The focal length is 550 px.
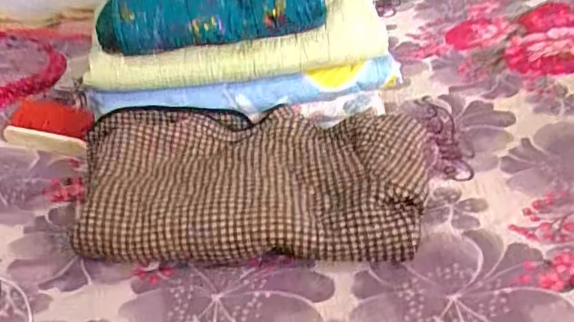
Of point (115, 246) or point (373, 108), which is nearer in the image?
point (115, 246)

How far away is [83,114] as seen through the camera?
1.034 meters

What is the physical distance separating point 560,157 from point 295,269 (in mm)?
435

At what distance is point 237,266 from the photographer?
2.309 ft

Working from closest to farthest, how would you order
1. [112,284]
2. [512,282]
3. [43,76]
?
[512,282], [112,284], [43,76]

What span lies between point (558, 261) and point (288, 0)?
0.502 m

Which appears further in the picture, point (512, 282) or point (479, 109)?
point (479, 109)

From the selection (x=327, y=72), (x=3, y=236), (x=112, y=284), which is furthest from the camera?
(x=327, y=72)

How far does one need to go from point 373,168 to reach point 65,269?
0.430 m

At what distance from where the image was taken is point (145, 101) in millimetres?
883

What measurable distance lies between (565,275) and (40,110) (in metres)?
0.929

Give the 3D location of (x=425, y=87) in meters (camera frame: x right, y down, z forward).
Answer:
(0.250, -0.132, 1.033)

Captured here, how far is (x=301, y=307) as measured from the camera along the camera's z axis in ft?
2.164

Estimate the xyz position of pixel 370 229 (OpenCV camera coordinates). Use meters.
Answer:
(0.098, 0.081, 0.661)

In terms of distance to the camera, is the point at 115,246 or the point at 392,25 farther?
the point at 392,25

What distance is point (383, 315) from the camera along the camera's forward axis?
2.068ft

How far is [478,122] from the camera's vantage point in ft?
3.062

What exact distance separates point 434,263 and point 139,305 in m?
0.366

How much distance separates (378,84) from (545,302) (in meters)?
0.433

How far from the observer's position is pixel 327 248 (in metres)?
0.672

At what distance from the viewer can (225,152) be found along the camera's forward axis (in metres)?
0.830

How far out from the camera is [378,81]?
0.913m

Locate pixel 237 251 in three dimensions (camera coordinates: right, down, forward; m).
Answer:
(-0.063, 0.117, 0.706)
